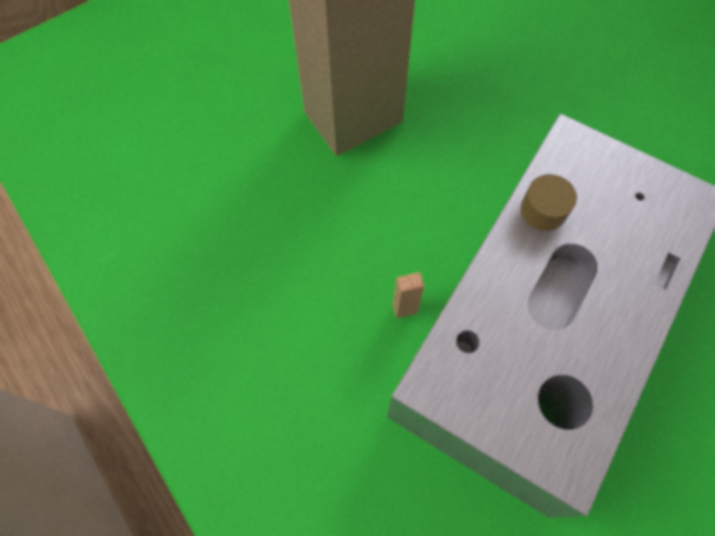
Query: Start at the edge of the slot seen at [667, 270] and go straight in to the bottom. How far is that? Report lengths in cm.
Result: About 0.8cm.
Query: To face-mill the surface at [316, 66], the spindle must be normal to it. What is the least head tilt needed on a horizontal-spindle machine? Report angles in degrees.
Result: About 0°.
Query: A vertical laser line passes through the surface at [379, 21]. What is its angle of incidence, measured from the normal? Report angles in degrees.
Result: About 90°.
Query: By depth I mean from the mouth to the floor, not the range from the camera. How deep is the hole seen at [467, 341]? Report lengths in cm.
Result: About 2.3cm.
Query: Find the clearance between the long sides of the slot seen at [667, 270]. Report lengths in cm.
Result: About 0.7cm.
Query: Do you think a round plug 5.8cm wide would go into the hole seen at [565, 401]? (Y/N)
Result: N.
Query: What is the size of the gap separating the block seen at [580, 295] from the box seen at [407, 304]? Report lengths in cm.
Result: About 1.7cm.
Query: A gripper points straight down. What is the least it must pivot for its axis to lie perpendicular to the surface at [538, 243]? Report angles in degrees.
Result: About 0°.
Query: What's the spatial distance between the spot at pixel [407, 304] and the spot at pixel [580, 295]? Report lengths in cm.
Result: About 10.3cm.
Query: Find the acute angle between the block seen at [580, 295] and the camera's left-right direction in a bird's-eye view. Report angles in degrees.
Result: About 58°.
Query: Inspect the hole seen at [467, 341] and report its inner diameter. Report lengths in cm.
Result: About 1.3cm.
